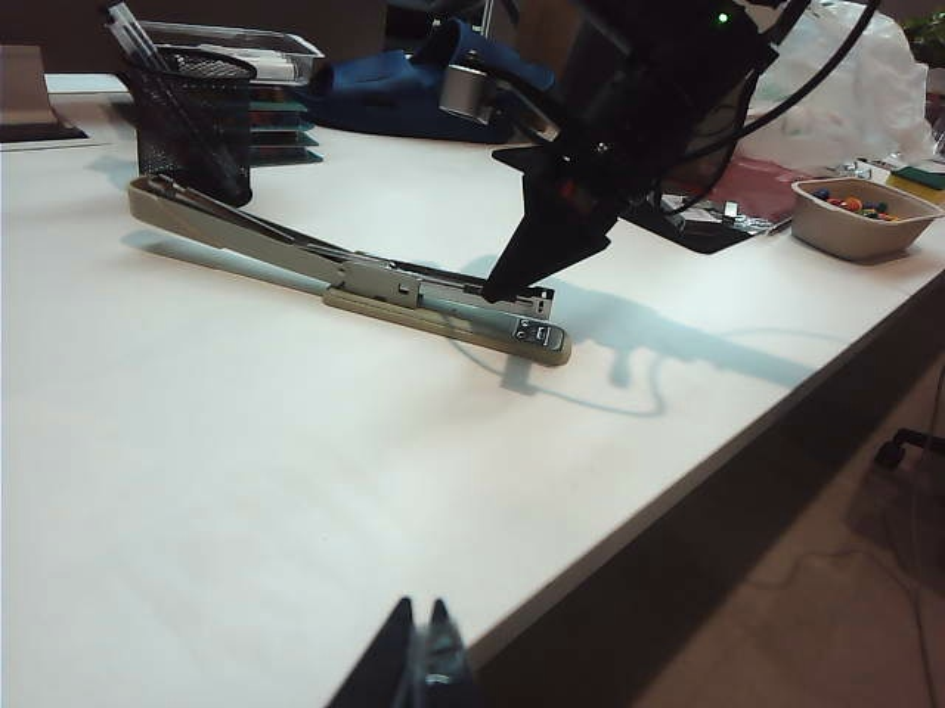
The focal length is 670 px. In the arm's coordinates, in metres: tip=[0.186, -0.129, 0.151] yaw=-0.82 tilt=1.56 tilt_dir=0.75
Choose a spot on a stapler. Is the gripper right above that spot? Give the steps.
Stapler: at (369, 280)
Spot straight below the gripper: below the picture
Offset right in the picture: about -0.057 m
Offset up in the picture: about 0.323 m
Picture right, in the arm's axes = (cos(yaw), sin(yaw)) = (cos(-0.82), sin(-0.82)) = (0.682, -0.731)
Picture up, in the arm's axes = (-sin(yaw), cos(yaw)) = (0.731, 0.682)
Move = offset right * picture right + offset up * picture up = -0.057 * (0.682, -0.731) + 0.323 * (0.731, 0.682) = (0.197, 0.262) m
Target = tip + move = (0.186, -0.129) + (0.197, 0.262) = (0.383, 0.133) m
Length of the move = sqrt(0.197^2 + 0.262^2) = 0.328 m
Lined up (within 0.02 m)? 0.328 >= 0.02, so no
